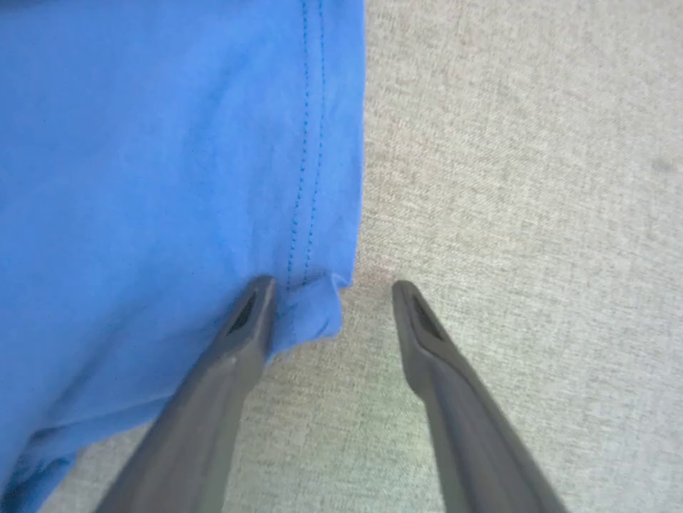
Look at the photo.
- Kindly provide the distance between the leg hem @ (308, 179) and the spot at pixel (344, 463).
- 86 mm
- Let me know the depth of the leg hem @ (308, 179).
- 103 mm
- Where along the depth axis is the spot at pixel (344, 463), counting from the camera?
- 106 mm
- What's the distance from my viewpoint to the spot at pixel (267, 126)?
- 101 mm
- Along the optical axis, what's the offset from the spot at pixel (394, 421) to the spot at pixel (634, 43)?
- 29 mm
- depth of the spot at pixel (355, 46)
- 106 mm
